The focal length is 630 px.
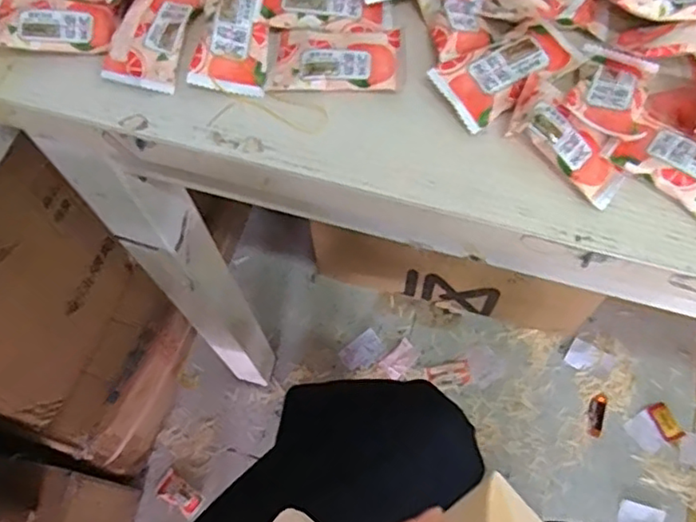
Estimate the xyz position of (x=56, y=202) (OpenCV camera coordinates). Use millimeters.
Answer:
(-276, -56, 592)

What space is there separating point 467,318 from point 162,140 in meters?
0.779

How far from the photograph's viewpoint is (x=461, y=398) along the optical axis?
98.3 centimetres

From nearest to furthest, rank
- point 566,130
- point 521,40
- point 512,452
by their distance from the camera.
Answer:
point 566,130
point 521,40
point 512,452

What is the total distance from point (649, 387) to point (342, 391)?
0.668 meters

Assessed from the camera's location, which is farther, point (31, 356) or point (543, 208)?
point (31, 356)

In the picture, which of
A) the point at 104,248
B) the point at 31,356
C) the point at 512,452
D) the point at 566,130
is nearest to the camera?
the point at 566,130

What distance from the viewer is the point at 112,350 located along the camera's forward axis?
79.1 cm

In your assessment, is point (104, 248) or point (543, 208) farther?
point (104, 248)

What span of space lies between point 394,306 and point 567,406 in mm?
308

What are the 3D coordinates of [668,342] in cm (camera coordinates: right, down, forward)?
(51.3, 13.0, 100.9)

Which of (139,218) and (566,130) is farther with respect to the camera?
(139,218)

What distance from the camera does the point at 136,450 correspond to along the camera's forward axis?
0.894m

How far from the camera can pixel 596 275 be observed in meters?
0.312

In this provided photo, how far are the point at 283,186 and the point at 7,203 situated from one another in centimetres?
32.2

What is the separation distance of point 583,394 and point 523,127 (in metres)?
0.773

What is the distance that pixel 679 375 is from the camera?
985 millimetres

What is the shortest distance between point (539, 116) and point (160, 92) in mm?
194

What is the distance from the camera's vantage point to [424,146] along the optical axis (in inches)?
12.44

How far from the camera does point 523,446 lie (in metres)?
0.952

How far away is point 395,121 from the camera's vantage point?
1.050 feet

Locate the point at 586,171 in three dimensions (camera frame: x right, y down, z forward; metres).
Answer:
(0.114, -0.043, 0.302)

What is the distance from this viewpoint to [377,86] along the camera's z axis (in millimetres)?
324
